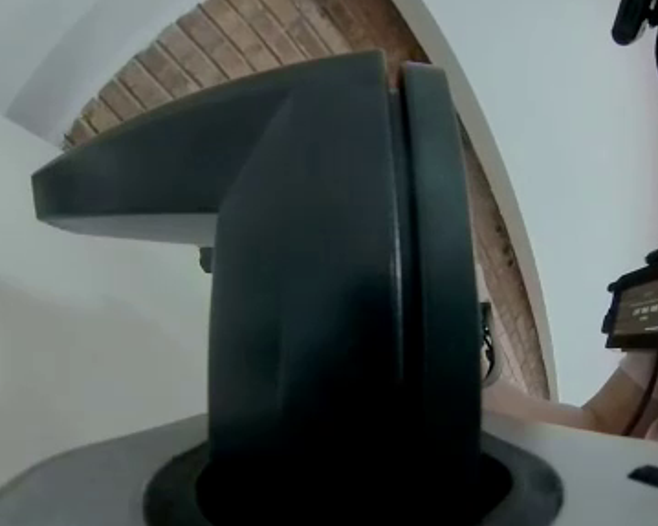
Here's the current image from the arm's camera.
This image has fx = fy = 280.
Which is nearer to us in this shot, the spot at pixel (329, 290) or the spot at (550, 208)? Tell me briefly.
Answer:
The closer one is the spot at pixel (329, 290).
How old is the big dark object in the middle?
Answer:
The photo can't show its age.
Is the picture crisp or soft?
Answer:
The picture is rather soft, with little fine detail.
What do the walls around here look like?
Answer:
Plain and pale, nearly white.
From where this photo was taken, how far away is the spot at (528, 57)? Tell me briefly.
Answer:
The camera is 536 mm from the spot at (528, 57).
